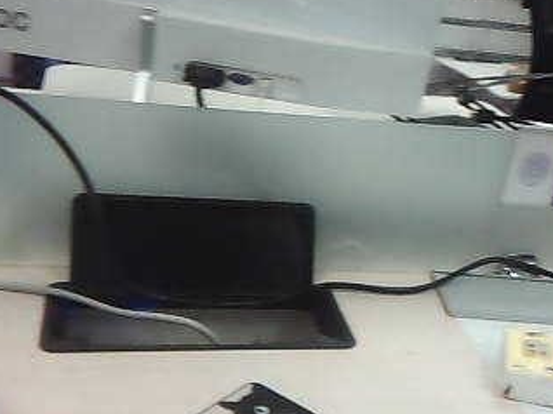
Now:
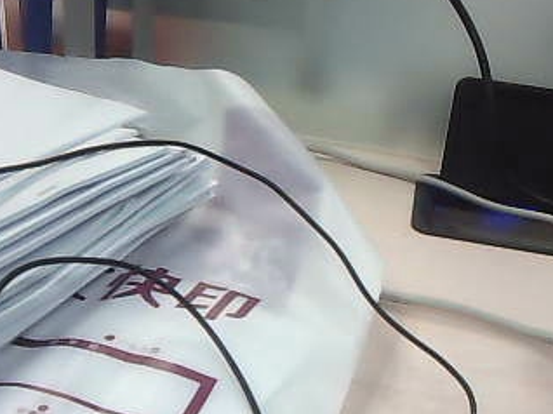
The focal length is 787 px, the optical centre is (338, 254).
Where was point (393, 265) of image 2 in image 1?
[19, 395]
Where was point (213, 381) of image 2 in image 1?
out of view
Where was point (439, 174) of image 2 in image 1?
[67, 282]
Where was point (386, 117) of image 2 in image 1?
[11, 233]
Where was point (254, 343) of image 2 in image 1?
out of view
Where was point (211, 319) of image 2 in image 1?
out of view
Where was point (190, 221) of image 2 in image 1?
out of view
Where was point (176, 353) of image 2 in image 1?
out of view
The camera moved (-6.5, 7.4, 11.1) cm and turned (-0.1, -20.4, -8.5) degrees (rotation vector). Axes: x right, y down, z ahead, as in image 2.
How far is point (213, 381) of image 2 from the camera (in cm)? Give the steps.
In image 1: out of view, so can't triangulate
Depth by eye ≈ 33.9 cm
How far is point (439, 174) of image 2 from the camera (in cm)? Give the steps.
In image 1: (67, 282)
Lens distortion: small
With the camera's turn undone = (67, 282) rotated by (0.1, 20.4, 8.5) degrees = (355, 261)
Disparity in y = 261 - 174 = 87 px
Pixels from centre = 261 - 254 = 7 px
Depth = (focal length · move down - pixels from centre · move ahead) / disparity = (787 · 7.4 - 7 · 11.1) / 87 = (5823.8 - 77.7) / 87 = 5746.1 / 87 = 66.0 cm
